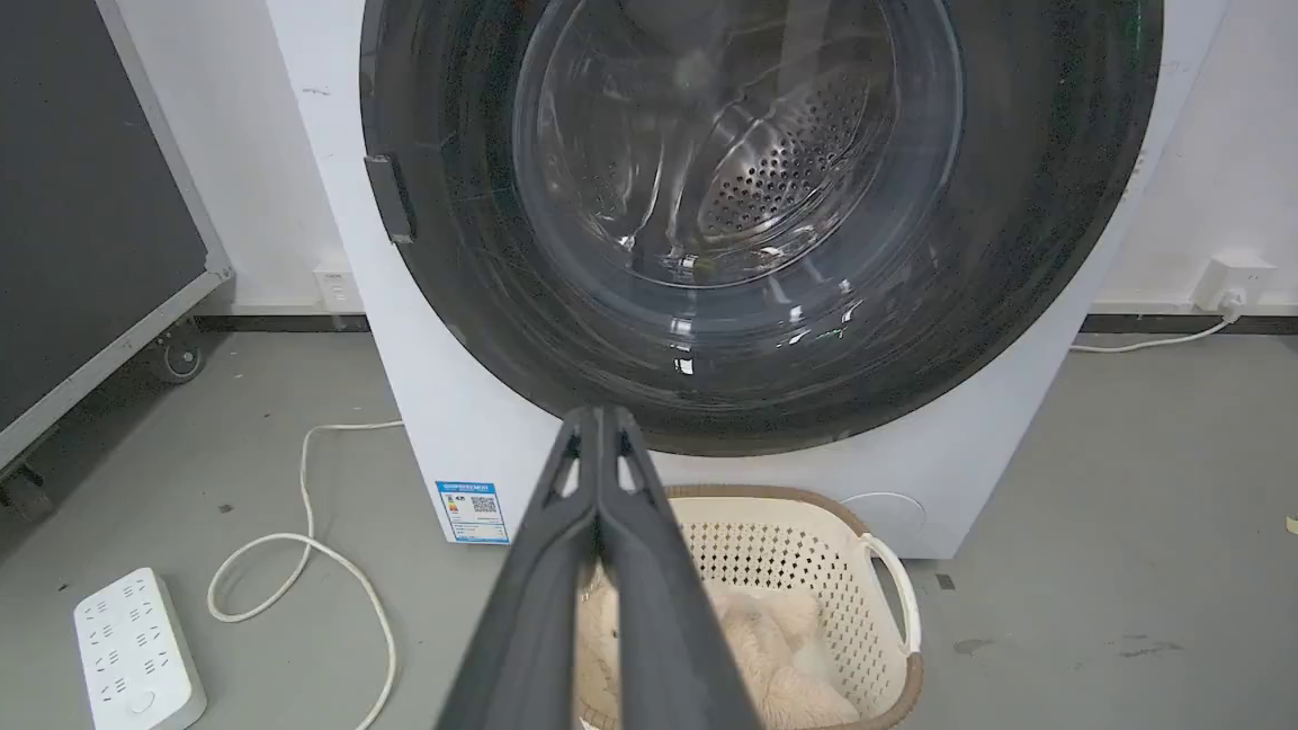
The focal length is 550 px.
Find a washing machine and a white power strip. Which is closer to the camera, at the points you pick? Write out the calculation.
Washing machine: at (745, 217), depth ≈ 45.3 cm
White power strip: at (145, 688), depth ≈ 56.5 cm
Compare the depths: 45.3 < 56.5
Closer to the camera: washing machine
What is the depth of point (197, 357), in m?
1.097
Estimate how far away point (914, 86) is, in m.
0.373
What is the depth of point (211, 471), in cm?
87.4
